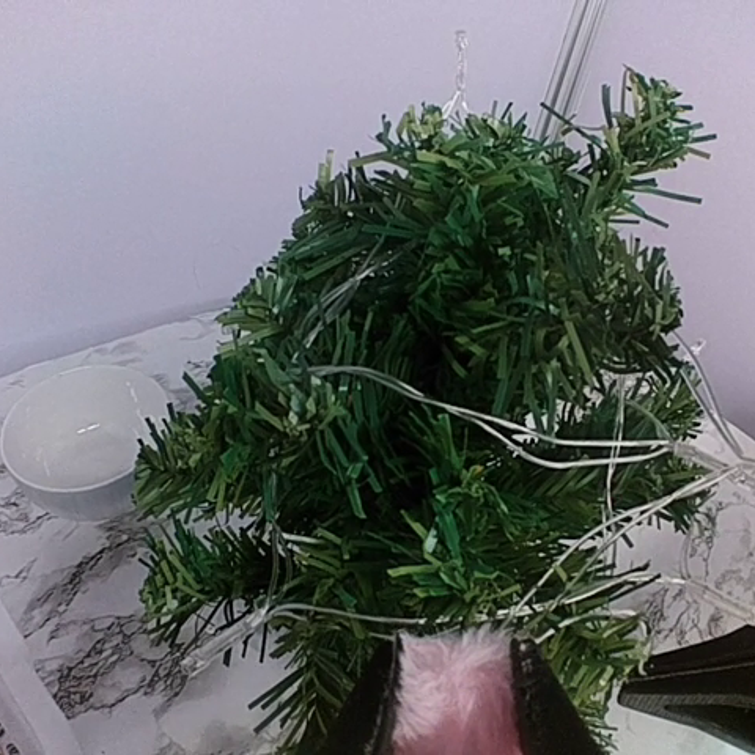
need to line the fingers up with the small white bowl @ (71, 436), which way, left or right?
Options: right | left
left
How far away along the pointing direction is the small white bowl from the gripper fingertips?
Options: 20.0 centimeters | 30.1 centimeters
20.0 centimeters
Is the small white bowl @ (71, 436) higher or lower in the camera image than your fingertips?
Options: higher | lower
higher
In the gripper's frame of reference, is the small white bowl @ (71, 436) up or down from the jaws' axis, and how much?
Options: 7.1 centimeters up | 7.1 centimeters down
7.1 centimeters down
